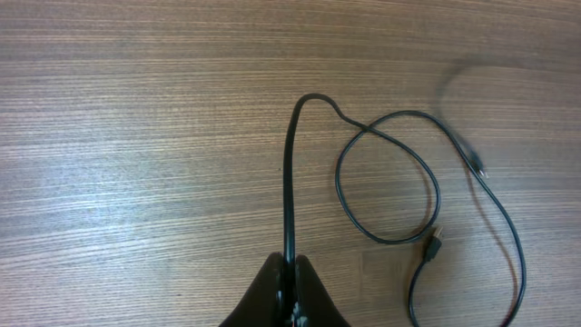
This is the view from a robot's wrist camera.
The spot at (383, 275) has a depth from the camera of 26.4 centimeters.
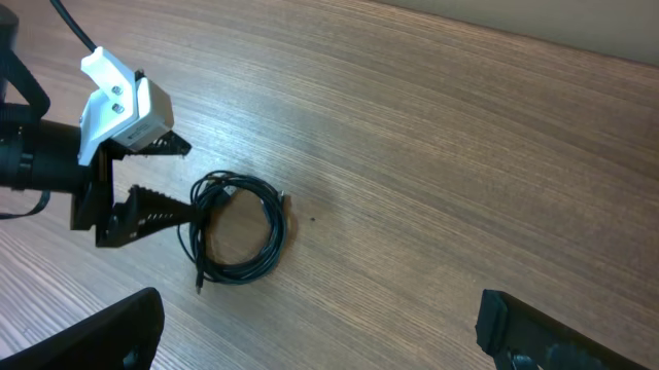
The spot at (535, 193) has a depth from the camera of 34.8 centimeters.
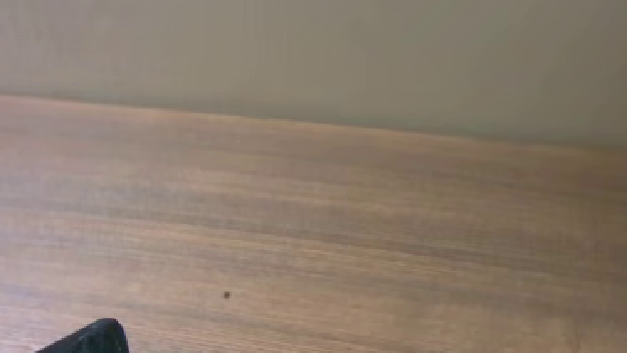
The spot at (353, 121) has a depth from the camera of 66.0 centimeters.
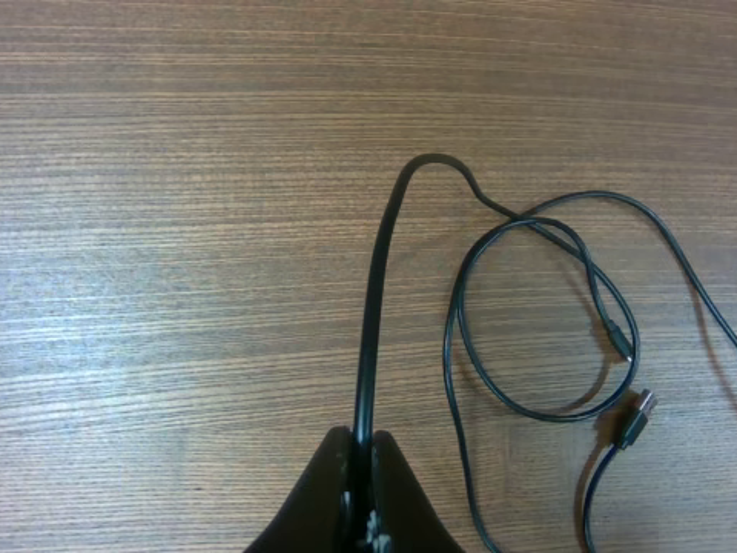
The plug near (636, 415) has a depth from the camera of 26.5 centimeters.
